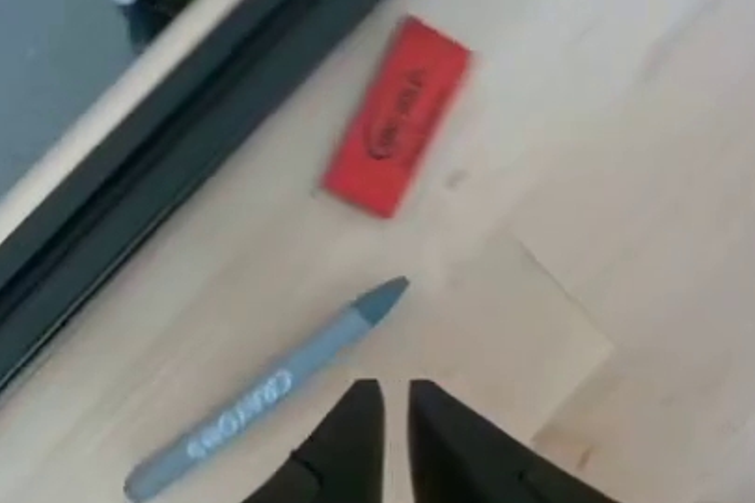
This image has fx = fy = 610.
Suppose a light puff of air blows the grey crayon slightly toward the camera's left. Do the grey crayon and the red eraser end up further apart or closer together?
further apart
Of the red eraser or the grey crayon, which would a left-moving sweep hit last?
the grey crayon
